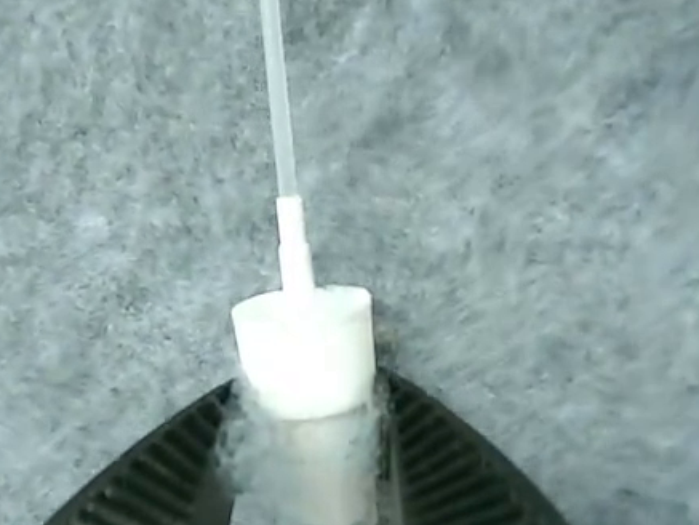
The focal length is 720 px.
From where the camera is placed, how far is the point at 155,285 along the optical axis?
0.429 ft

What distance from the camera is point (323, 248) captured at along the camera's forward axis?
0.12 metres

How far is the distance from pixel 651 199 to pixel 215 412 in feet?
0.25

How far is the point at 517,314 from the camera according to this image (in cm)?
12.2

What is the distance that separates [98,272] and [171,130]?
0.03 m

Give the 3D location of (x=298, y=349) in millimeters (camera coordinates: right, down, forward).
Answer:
(-8, 13, 108)

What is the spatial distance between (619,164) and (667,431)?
0.04 meters

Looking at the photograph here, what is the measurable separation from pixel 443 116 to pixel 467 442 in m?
0.05

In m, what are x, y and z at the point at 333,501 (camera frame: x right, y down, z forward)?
(-0.003, 0.039, 0.115)

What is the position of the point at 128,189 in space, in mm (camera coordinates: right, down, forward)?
(-40, -13, 128)

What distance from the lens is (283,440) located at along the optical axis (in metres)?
0.11

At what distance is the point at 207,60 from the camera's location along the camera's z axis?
0.12 metres

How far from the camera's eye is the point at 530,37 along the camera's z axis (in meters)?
0.12

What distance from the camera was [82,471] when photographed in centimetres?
14.0

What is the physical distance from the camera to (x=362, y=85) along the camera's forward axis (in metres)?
0.12

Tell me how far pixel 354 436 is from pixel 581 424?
0.130 ft

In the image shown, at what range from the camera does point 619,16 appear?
11.3 centimetres
